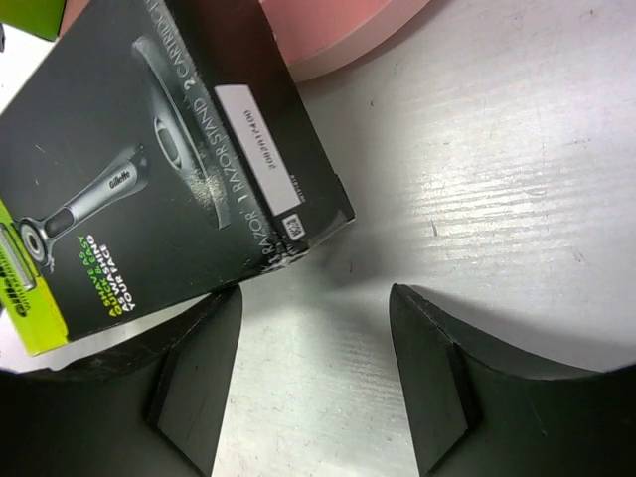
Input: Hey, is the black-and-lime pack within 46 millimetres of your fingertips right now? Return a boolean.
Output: False
